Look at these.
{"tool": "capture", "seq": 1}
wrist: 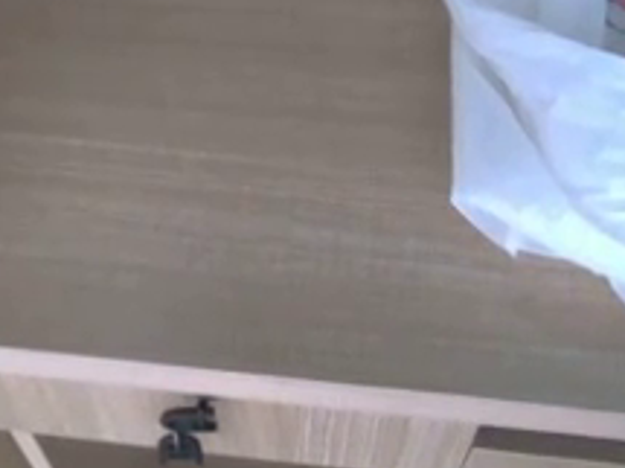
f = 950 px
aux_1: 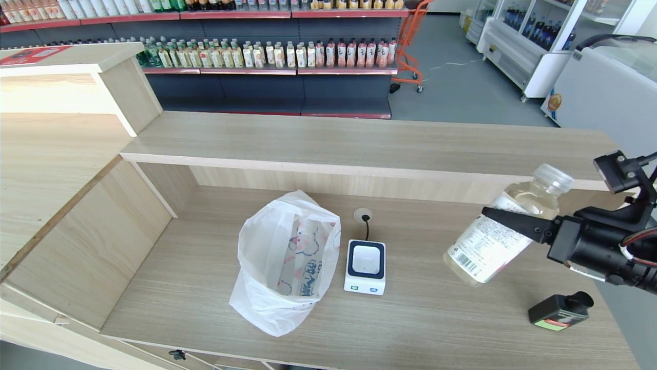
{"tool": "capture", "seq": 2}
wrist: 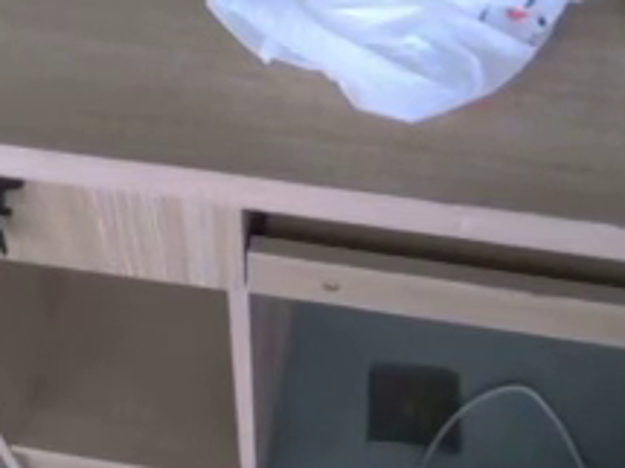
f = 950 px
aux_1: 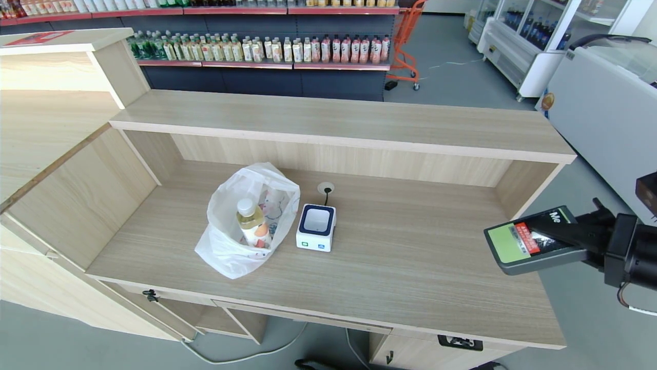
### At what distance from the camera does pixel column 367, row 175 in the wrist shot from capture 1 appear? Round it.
~51 centimetres

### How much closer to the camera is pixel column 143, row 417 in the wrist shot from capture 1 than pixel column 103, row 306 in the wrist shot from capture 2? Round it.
59 centimetres

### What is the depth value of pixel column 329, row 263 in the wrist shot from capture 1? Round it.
~48 centimetres

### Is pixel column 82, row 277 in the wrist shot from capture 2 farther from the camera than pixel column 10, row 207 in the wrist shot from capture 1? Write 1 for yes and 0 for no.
1

